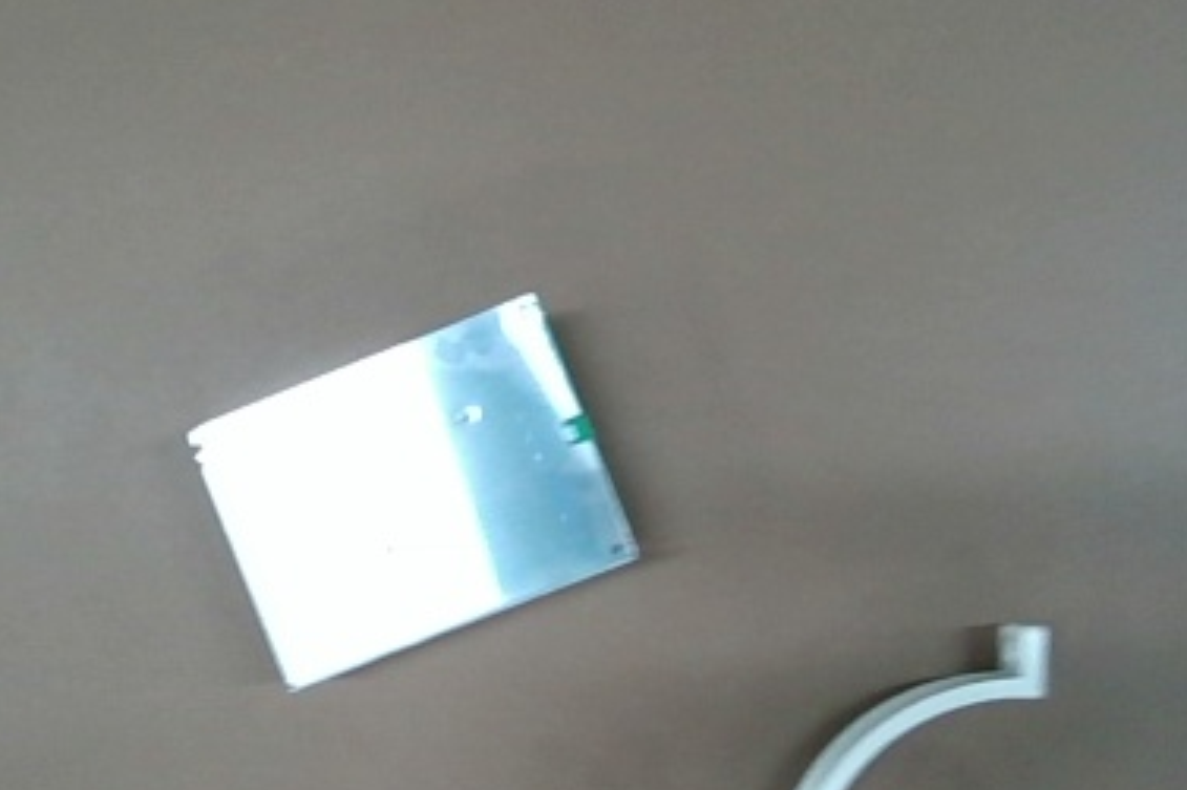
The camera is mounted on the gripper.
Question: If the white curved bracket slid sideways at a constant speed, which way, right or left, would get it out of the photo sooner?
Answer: Right.

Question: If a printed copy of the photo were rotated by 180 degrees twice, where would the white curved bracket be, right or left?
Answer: Right.

